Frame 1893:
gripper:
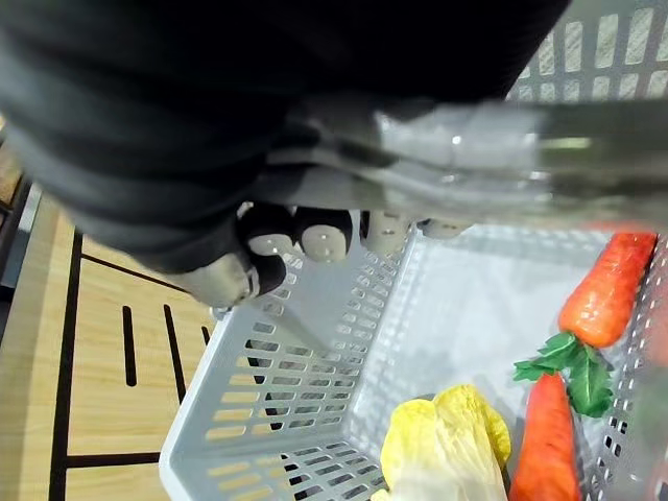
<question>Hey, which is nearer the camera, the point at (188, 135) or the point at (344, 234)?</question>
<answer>The point at (188, 135).</answer>
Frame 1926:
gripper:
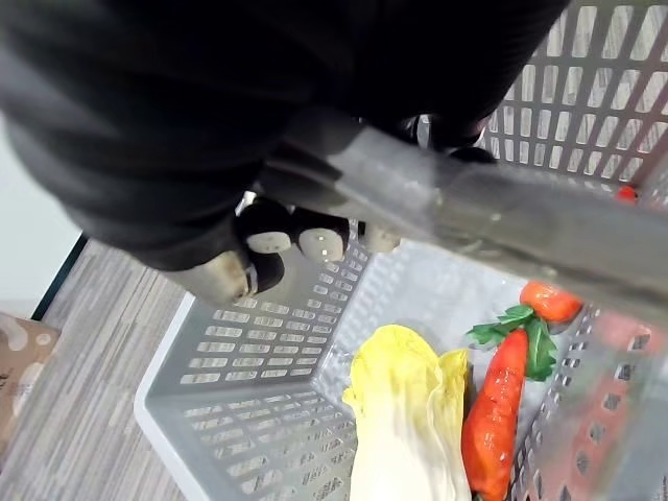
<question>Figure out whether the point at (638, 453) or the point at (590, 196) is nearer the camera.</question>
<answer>The point at (590, 196).</answer>
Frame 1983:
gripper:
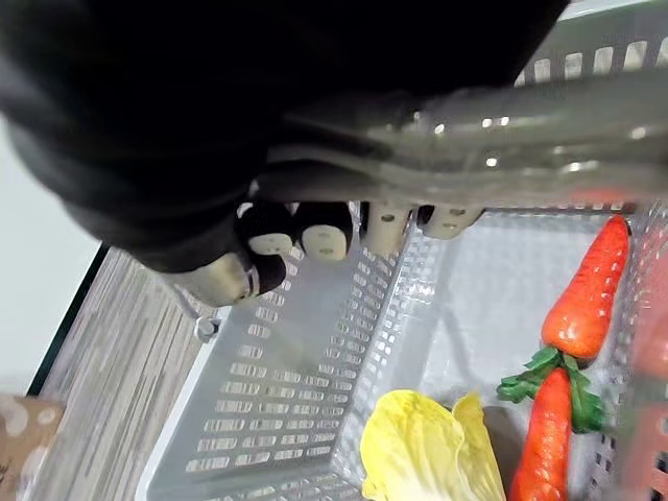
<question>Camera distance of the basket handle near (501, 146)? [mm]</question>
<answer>~55 millimeters.</answer>
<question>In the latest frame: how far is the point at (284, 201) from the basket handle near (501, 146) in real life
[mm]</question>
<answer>~51 millimeters.</answer>
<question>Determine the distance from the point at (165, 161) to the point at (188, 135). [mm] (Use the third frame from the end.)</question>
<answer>~7 millimeters.</answer>
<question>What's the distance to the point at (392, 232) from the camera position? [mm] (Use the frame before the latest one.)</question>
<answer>~83 millimeters.</answer>
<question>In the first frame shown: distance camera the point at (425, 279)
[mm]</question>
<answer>~340 millimeters.</answer>
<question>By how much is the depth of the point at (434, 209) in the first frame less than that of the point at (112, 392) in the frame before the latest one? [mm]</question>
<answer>827 millimeters.</answer>
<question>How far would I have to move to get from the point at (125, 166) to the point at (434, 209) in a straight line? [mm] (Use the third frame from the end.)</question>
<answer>~61 millimeters.</answer>
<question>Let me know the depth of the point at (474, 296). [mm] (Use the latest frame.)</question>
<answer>~321 millimeters.</answer>
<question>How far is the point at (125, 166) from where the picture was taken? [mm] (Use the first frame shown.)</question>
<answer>~55 millimeters.</answer>
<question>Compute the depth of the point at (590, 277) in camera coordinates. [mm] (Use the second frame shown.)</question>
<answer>~73 millimeters.</answer>
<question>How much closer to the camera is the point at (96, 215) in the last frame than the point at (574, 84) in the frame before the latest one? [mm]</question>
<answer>134 millimeters.</answer>
